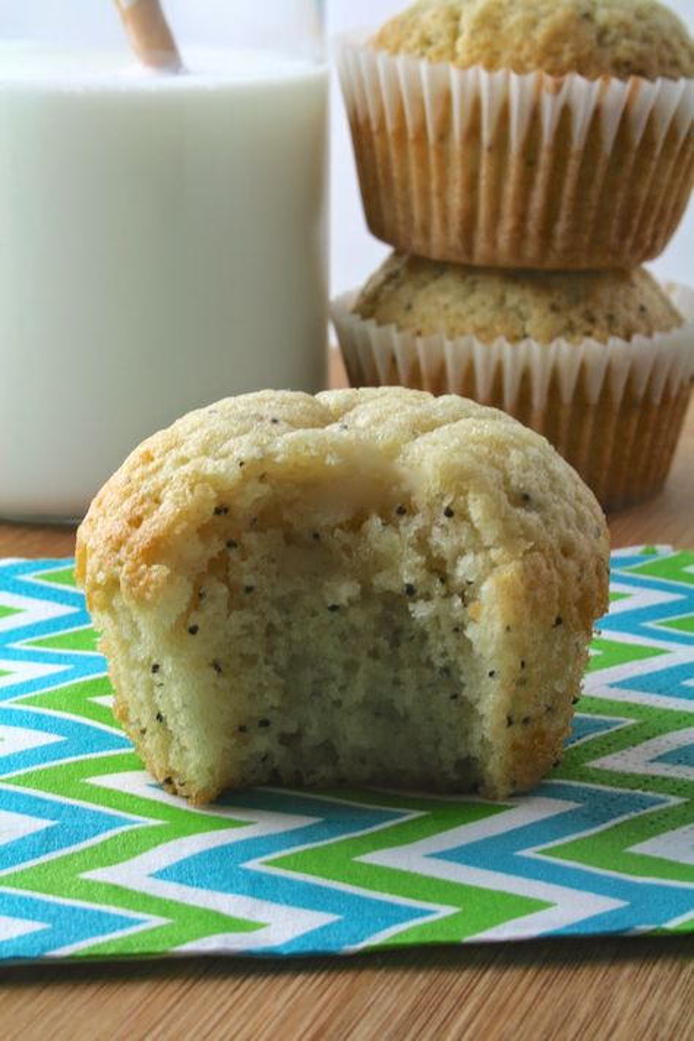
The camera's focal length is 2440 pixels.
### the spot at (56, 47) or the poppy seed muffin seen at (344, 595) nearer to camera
the poppy seed muffin seen at (344, 595)

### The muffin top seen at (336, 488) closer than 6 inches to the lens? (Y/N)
N

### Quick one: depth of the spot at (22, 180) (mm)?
about 418 millimetres

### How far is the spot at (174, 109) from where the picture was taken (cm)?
about 41.5 centimetres

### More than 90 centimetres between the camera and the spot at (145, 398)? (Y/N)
N

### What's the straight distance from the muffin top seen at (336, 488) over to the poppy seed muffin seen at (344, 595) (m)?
about 0.014 metres

